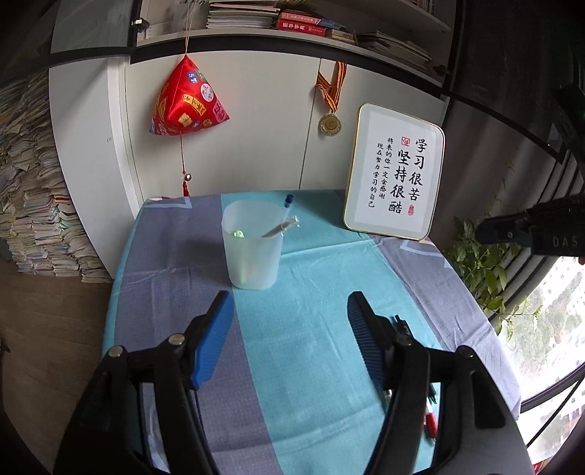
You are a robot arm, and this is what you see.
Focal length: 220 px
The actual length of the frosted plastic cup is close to 4.4 inches.
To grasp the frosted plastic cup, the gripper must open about 2.5 inches.
